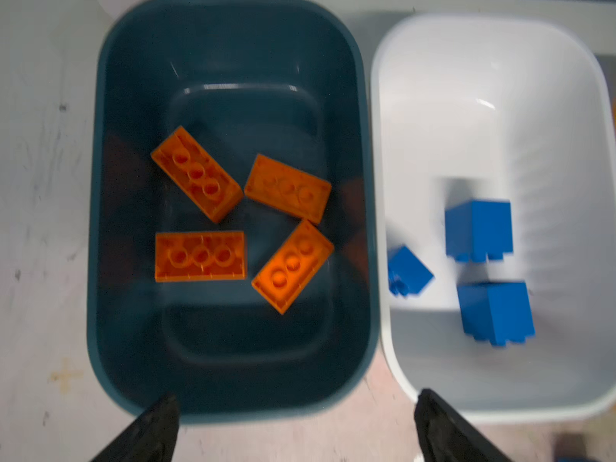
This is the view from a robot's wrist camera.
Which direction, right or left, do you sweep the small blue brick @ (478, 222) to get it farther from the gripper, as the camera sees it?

Right

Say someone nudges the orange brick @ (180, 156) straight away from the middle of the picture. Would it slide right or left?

Left

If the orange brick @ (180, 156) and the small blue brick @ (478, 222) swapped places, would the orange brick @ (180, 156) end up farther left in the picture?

No

